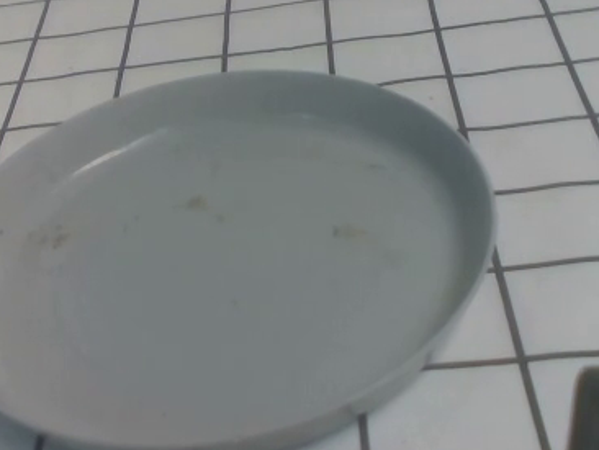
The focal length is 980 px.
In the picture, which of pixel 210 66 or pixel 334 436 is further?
pixel 210 66

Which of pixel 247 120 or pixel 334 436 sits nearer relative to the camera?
pixel 334 436

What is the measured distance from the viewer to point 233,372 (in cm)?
30.0

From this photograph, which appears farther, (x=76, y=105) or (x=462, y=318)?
(x=76, y=105)

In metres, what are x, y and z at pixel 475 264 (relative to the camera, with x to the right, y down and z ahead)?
(0.056, 0.013, 0.316)

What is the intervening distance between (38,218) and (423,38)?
18.8 cm

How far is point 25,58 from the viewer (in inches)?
18.01

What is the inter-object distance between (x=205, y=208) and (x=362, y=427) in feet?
0.376

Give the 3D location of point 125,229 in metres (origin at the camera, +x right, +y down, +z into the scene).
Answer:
(-0.064, 0.002, 0.356)

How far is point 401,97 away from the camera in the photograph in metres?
0.374

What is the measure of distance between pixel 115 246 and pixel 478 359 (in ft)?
0.441

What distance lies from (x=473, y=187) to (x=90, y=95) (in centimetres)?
18.2

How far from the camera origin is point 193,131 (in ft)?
1.304

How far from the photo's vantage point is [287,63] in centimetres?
43.5

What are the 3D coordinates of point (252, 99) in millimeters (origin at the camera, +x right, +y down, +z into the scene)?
(-19, -51, 400)

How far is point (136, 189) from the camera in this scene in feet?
1.227

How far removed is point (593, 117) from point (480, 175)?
7.5 cm

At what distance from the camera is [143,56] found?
1.474 ft

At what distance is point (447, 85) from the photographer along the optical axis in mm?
412

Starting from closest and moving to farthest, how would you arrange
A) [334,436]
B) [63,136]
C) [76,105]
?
[334,436]
[63,136]
[76,105]

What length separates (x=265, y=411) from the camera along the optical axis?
28.7 centimetres

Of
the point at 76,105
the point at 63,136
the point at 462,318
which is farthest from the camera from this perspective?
the point at 76,105

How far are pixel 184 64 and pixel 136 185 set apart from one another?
8.8cm
